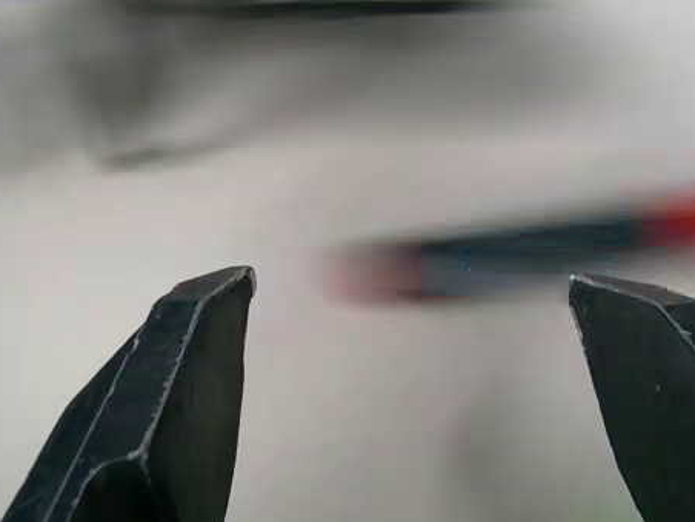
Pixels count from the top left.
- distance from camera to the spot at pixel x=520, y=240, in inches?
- Roughly 7.3in
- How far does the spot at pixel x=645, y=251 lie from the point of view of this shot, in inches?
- Roughly 7.0in
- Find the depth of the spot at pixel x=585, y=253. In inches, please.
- Roughly 7.1in
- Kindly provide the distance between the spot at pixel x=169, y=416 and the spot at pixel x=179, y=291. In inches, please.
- Roughly 0.9in
